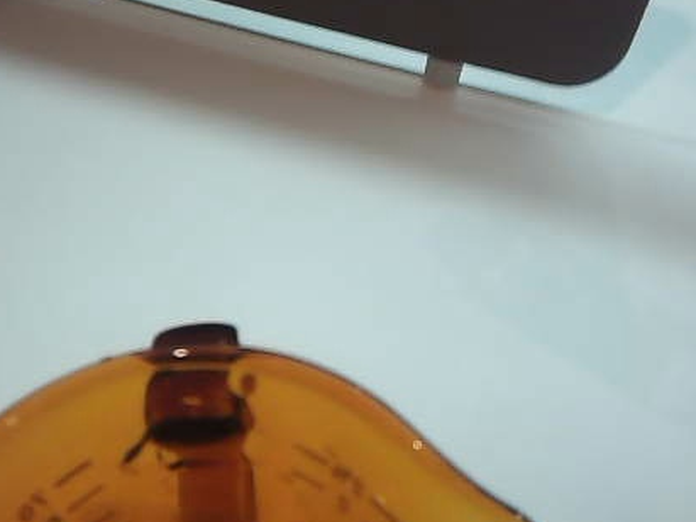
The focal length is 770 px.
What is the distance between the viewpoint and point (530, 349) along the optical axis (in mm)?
363

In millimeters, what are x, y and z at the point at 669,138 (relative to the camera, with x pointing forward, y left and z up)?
(504, -201, 77)

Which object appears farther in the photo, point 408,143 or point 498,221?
point 408,143

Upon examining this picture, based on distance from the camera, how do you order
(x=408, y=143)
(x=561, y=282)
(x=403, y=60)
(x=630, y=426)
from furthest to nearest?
(x=403, y=60)
(x=408, y=143)
(x=561, y=282)
(x=630, y=426)

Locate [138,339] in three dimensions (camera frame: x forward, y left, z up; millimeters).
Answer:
(335, 93, -35)

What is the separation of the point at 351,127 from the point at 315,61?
75 mm

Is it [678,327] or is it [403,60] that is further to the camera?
[403,60]

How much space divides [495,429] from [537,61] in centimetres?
24.2

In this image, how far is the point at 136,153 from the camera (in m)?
0.426

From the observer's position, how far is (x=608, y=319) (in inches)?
15.12

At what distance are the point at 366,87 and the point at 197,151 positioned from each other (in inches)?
5.13

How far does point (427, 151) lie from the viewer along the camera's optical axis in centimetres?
46.3

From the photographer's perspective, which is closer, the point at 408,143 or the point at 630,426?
the point at 630,426

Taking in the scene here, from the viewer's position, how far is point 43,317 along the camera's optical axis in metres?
0.335

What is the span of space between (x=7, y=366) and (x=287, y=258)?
0.458 ft

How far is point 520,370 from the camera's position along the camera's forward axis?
1.160ft

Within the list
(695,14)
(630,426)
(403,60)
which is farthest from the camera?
(695,14)

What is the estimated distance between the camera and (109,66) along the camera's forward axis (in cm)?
48.4

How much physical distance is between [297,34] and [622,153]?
0.228 metres

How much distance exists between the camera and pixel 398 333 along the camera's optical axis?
0.359m

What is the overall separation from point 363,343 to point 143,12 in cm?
32.0

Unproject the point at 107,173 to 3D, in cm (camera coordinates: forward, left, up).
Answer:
(41.1, 13.1, 4.8)

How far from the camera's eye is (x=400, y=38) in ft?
1.579
